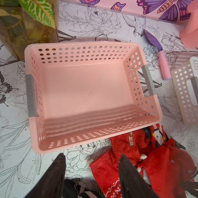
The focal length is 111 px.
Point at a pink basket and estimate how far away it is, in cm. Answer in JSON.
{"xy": [76, 45], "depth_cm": 26.5}
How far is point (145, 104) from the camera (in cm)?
30.8
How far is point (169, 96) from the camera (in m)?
0.402
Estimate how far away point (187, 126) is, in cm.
39.1
